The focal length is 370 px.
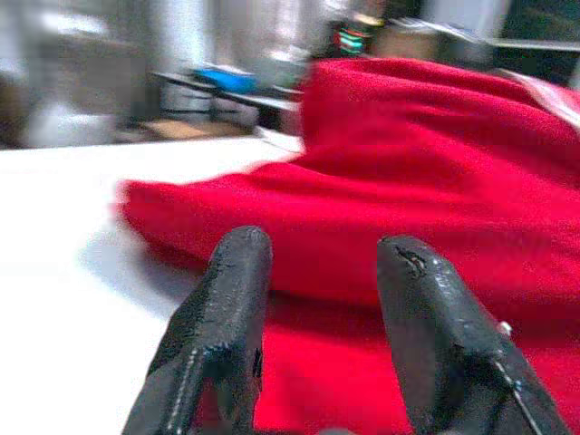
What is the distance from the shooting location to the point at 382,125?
275 mm

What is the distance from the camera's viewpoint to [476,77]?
0.275m

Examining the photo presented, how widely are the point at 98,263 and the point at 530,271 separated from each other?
0.314 m

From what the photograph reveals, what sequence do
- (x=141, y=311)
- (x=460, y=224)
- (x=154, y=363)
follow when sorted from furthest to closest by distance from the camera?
(x=141, y=311) > (x=460, y=224) > (x=154, y=363)

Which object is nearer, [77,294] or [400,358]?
[400,358]

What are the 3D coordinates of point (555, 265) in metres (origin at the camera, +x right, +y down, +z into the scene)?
(0.122, 0.021, 0.167)

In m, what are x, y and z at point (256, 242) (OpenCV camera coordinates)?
(-0.008, 0.005, 0.085)

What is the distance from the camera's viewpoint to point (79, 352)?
8.94 inches

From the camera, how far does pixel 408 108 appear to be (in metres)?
0.266

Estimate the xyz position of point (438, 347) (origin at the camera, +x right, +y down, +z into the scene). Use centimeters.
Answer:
(2.5, 2.2, 6.3)

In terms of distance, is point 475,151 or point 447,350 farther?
point 475,151

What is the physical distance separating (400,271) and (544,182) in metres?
0.181

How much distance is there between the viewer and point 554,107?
0.759 ft

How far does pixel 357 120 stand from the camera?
29.6 cm

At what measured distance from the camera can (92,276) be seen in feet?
0.969

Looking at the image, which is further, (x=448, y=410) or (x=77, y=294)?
(x=77, y=294)

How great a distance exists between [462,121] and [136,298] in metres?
0.269

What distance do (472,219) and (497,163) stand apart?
6.2 centimetres

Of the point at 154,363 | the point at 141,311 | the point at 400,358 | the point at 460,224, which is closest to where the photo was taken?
the point at 154,363

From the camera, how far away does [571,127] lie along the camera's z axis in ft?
0.702

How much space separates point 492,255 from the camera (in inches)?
6.94

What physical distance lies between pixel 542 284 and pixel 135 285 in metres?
0.273

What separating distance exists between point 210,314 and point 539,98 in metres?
0.275
